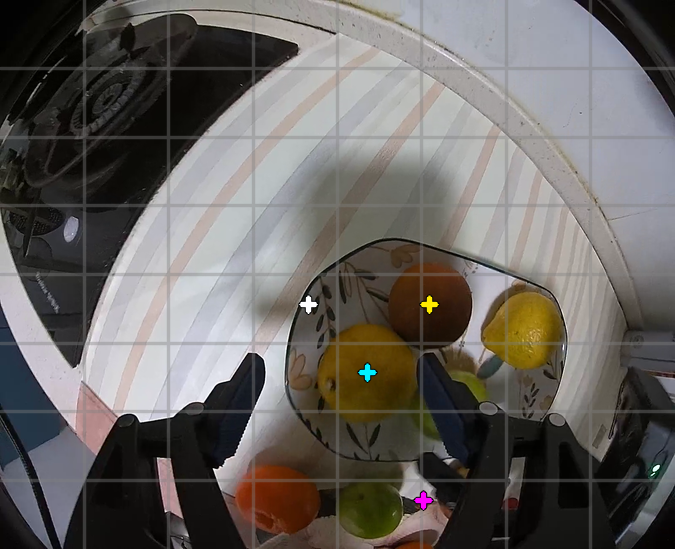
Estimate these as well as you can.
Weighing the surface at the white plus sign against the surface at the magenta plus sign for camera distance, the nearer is the surface at the white plus sign.
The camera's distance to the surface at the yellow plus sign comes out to 14 centimetres.
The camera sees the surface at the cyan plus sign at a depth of 13 centimetres.
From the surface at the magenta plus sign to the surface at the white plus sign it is 24 centimetres.
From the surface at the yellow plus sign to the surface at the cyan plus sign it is 5 centimetres.
